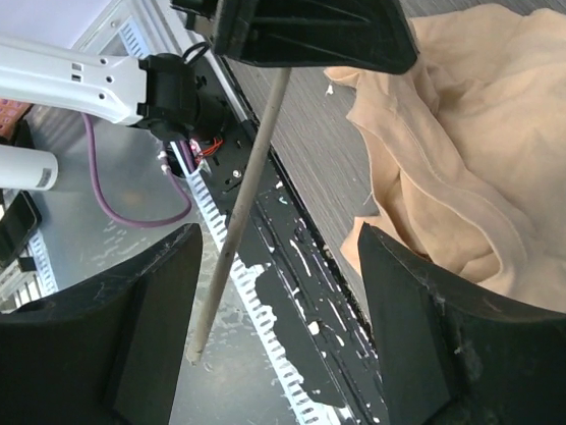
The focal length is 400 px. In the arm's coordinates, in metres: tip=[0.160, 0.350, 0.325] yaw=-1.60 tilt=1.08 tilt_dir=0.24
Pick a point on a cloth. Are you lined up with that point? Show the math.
Cloth: pixel (490, 142)
Going straight down, the gripper lands at: (413, 238)
Gap right in the picture ≈ 0.078 m
Gap up in the picture ≈ 0.079 m
Picture right, in the arm's axes = (cos(yaw), sin(yaw)) = (cos(-1.60), sin(-1.60)) = (-0.029, -1.000)
Picture up, in the arm's axes = (-sin(yaw), cos(yaw)) = (1.000, -0.029)
Move = gap right · picture right + gap up · picture up = 0.078 · (-0.029, -1.000) + 0.079 · (1.000, -0.029) = (0.077, -0.080) m
Target = tip + move = (0.160, 0.350) + (0.077, -0.080) = (0.237, 0.270) m
Length of the move = √(0.077² + (-0.080)²) = 0.111 m
Lined up (within 0.02 m)? 0.111 ≥ 0.02, so no
